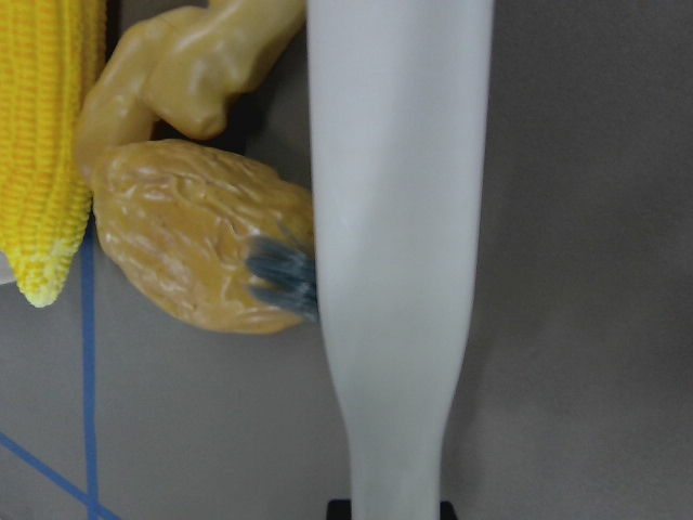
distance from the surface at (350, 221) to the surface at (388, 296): 1.9 centimetres
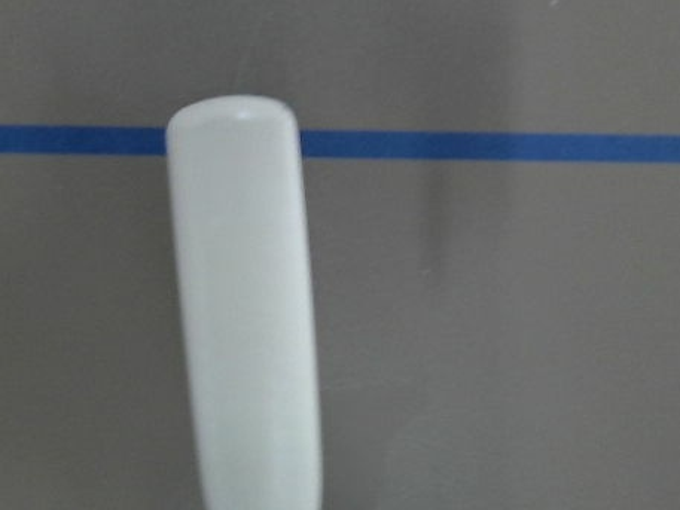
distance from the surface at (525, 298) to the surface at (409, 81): 9.1 centimetres
